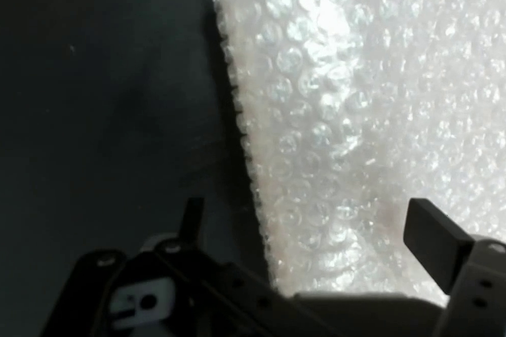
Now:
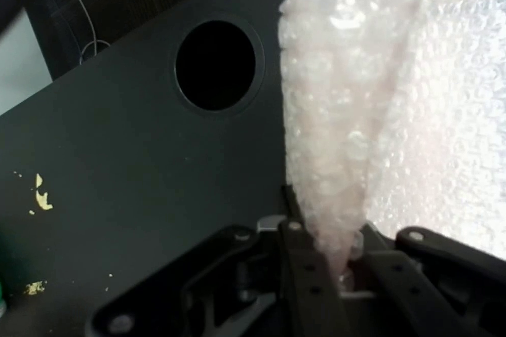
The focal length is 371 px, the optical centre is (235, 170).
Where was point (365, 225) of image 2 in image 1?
on the gripper
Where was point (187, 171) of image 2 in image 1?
[84, 76]
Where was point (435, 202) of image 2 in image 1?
[454, 128]
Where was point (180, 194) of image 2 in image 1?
[71, 116]
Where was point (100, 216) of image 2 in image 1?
out of view
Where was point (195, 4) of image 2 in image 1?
out of view
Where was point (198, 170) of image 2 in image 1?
[107, 76]
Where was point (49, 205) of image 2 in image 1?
out of view
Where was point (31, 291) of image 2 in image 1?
out of view
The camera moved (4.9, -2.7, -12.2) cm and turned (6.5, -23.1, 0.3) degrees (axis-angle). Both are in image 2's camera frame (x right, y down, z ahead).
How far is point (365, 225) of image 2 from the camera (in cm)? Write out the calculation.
In image 1: it moves with the camera, so can't triangulate
Estimated depth ≈ 12.9 cm
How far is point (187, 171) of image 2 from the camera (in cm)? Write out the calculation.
In image 1: (84, 76)
Lens distortion: small
Without the rotation = (84, 76) rotated by (-6.5, 23.1, -0.3) degrees = (242, 126)
Disparity in x = 242 − 187 = 55 px
Pixels from centre = 242 − 235 = 7 px
Depth = (focal length × move right − pixels from centre × move ahead) ÷ disparity = (371 × 4.9 − 7 × (-12.2)) ÷ 55 = (1817.9 − (-85.4)) ÷ 55 = 1903.3 ÷ 55 = 34.6 cm
